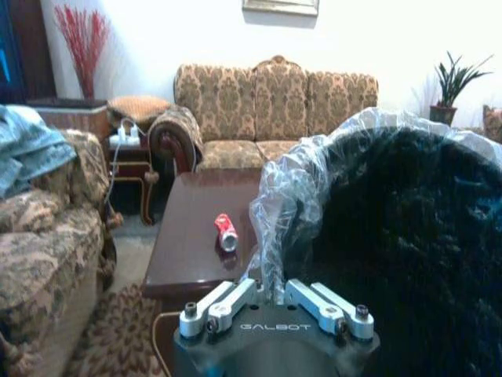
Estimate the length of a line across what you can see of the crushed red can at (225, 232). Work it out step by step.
Physical size: about 13.7 cm
Edge pixels: (220, 215), (232, 251)
Apparent size = sqrt((232 - 220)^2 + (251 - 215)^2) = 38 px
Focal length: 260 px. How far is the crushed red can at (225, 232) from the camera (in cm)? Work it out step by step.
Depth = focal length * physical size / apparent size = 260 * 13.7 / 38 = 93.7 cm
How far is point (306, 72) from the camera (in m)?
2.599
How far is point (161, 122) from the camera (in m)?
1.834
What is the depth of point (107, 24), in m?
2.395
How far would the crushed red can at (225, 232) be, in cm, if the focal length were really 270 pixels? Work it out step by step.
Depth = focal length * physical size / apparent size = 270 * 13.7 / 38 = 97.3 cm
